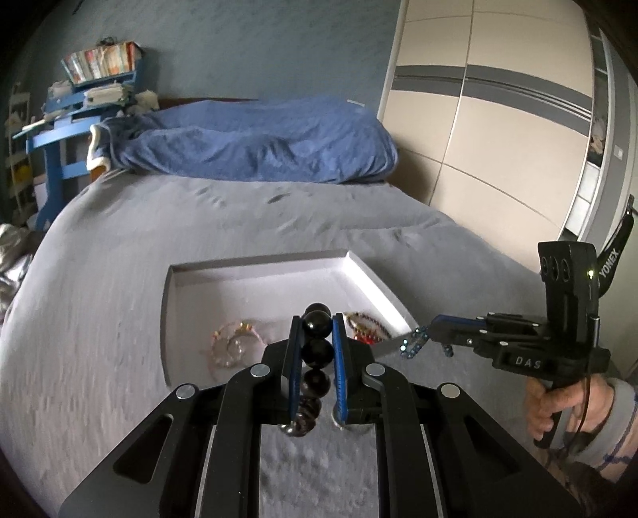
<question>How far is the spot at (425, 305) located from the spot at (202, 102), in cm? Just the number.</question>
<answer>128.4</answer>
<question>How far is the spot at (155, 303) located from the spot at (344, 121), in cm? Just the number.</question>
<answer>108.7</answer>
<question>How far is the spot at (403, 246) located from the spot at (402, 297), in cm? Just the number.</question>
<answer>21.5</answer>
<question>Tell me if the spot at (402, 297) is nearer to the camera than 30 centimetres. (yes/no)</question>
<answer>No.</answer>
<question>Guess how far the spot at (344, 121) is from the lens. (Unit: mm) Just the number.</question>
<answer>1016</answer>
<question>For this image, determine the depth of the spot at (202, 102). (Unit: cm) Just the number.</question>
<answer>93.0</answer>
